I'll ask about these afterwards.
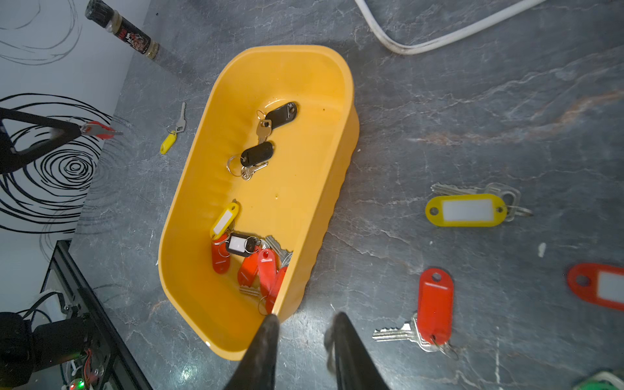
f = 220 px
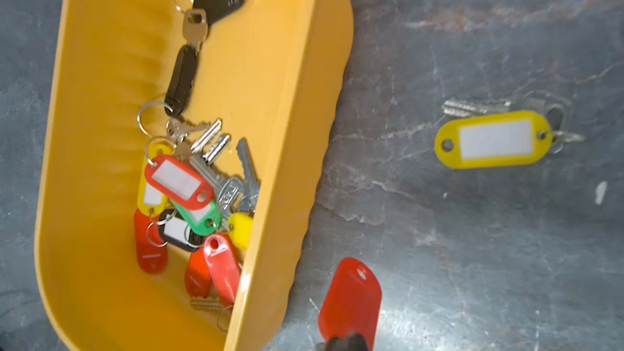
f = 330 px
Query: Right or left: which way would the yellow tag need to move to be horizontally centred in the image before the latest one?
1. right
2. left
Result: 1
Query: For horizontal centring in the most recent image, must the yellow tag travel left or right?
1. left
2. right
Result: 1
